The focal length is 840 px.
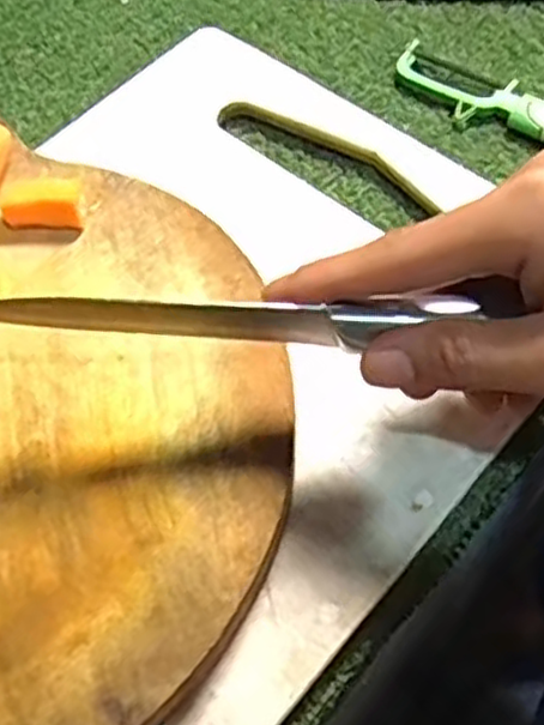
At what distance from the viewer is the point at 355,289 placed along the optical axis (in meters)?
0.23

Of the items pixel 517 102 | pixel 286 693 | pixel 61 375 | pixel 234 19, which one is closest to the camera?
pixel 286 693

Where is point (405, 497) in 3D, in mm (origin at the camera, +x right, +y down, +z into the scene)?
(44, 44, 278)

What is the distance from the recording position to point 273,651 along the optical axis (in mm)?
260

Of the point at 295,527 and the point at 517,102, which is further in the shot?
the point at 517,102

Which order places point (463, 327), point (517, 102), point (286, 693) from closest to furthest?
point (463, 327)
point (286, 693)
point (517, 102)

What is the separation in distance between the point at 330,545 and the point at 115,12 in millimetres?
308

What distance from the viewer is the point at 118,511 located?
0.27 meters

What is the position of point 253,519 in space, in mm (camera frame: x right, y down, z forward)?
(-5, 48, 261)

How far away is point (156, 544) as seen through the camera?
0.853 ft

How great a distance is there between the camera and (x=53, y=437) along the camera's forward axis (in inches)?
11.10

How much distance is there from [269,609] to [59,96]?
0.27 meters

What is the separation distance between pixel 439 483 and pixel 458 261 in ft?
0.29

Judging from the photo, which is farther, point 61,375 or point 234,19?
point 234,19

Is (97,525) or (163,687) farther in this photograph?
(97,525)

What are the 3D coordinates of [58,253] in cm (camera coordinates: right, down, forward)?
(-8.1, -4.1, 32.0)

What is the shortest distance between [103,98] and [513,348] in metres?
0.26

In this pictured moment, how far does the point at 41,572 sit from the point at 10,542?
1.5 centimetres

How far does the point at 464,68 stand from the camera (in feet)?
1.29

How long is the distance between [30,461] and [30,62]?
233 millimetres

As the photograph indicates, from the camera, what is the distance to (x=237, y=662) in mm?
260

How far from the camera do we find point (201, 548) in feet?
0.85

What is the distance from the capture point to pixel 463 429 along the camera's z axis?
0.29 m
